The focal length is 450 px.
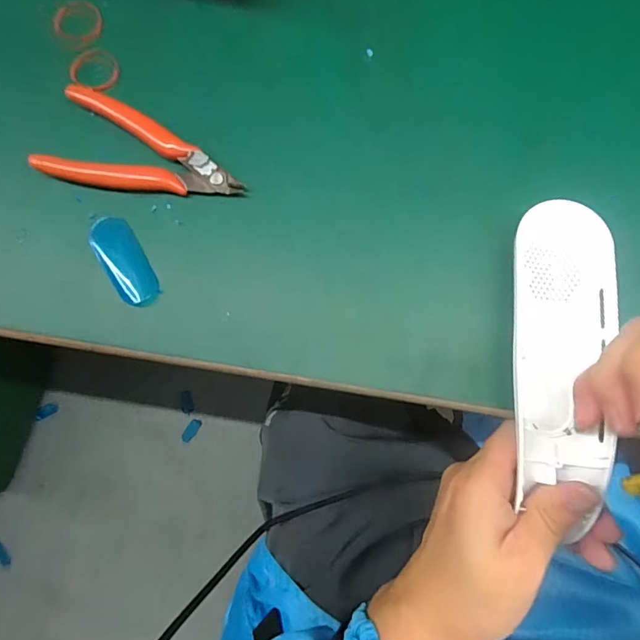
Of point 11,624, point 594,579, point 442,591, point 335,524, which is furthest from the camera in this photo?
point 11,624

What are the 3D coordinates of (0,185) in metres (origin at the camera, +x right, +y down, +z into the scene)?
(-0.303, -0.128, 0.431)

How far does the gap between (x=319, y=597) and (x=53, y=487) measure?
2.982 ft

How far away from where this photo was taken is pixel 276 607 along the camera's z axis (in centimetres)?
41.7

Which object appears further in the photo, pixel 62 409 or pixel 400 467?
pixel 62 409

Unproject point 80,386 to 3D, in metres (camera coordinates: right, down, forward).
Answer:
(-0.541, 0.150, 1.032)

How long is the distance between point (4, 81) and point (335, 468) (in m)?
0.490

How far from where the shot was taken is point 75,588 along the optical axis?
104.1 cm

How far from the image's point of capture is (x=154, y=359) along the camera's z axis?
0.255 meters

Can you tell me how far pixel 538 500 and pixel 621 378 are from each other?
0.085 meters

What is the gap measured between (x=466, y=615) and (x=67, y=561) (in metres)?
1.116

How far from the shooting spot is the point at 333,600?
0.381 metres

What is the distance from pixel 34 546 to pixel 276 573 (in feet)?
2.941

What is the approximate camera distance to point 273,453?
45.3 cm

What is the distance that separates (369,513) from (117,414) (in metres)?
0.832

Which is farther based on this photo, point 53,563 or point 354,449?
point 53,563

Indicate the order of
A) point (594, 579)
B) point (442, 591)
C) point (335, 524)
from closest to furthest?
point (442, 591), point (594, 579), point (335, 524)

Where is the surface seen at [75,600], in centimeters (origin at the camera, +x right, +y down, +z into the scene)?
(-54.9, 63.1, 103.8)

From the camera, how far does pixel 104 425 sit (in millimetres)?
1060

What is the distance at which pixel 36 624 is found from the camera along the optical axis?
3.330 feet

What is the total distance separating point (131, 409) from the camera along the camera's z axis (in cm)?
105.5

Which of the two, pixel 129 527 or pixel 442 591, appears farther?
pixel 129 527

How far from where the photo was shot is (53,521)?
104.5cm
